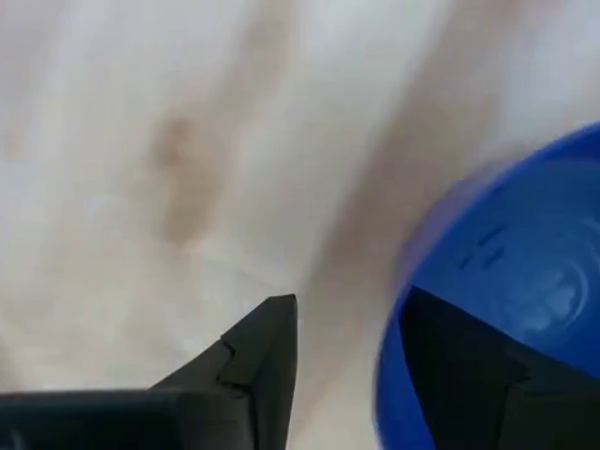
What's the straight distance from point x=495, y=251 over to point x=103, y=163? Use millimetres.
141 mm.

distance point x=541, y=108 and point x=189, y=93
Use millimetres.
115 mm.

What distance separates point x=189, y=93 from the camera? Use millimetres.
136 mm.

